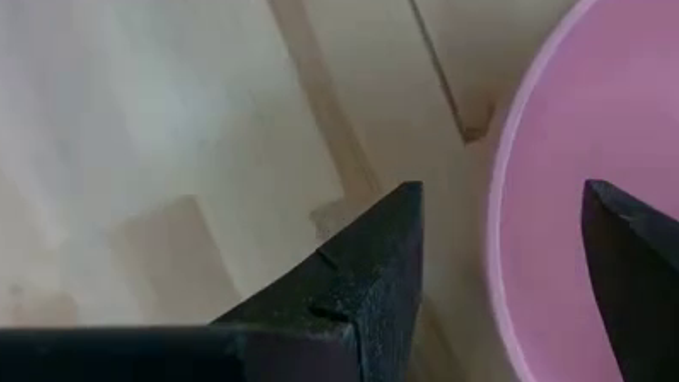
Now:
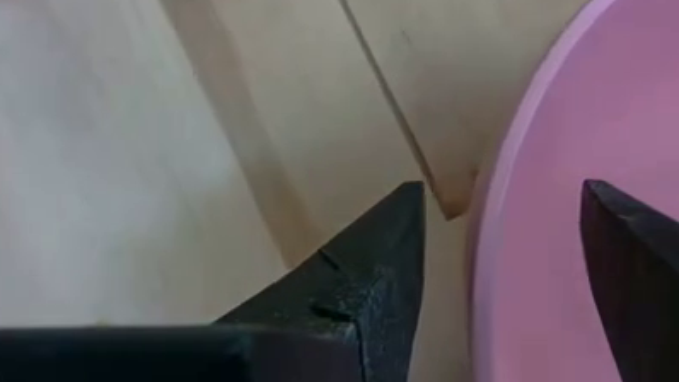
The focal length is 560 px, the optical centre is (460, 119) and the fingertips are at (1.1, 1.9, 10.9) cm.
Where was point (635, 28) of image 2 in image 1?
[636, 5]
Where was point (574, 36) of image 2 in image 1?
[579, 12]
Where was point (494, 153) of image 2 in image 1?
[507, 106]
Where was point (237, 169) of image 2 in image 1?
[297, 83]
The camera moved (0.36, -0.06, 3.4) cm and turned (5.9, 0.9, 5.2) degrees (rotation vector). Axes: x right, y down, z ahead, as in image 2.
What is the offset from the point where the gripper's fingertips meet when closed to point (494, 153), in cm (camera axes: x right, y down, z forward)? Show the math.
In image 1: (507, 106)
Lens distortion: too large to triangulate
Depth by eye ≈ 10.4 cm
Right of the camera = (x − centre x) × depth / focal length = (494 − 460) × 10.4 / 560 = 0.6 cm
Down from the camera = (y − centre y) × depth / focal length = (153 − 119) × 10.4 / 560 = 0.6 cm
From the fingertips = (right, down, depth) − fingertips = (0.6, 0.6, 10.4) − (1.1, 1.9, 10.9) = (-0.5, -1.3, -0.5) cm
Between the fingers? maybe
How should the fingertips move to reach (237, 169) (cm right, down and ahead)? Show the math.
In image 1: (297, 83)
Lens distortion: small
Without the rotation = (297, 83) rotated by (-5.9, -0.9, -5.2) degrees = (287, 156)
Shift in x = 287 − 237 = 50 px
Pixels from centre = 287 − 460 = -173 px
Depth = (focal length × move right − pixels from centre × move ahead) / shift = (560 × 0.36 − (-173) × 3.4) / 50 = (201.6 − (-588.2)) / 50 = 789.8 / 50 = 15.8 cm
Right of the camera = (x − centre x) × depth / focal length = (237 − 460) × 15.8 / 560 = -6.3 cm
Down from the camera = (y − centre y) × depth / focal length = (169 − 119) × 15.8 / 560 = 1.4 cm
From the fingertips = (right, down, depth) − fingertips = (-6.3, 1.4, 15.8) − (1.1, 1.9, 10.9) = (-7.4, -0.5, 4.9) cm
Between the fingers? no
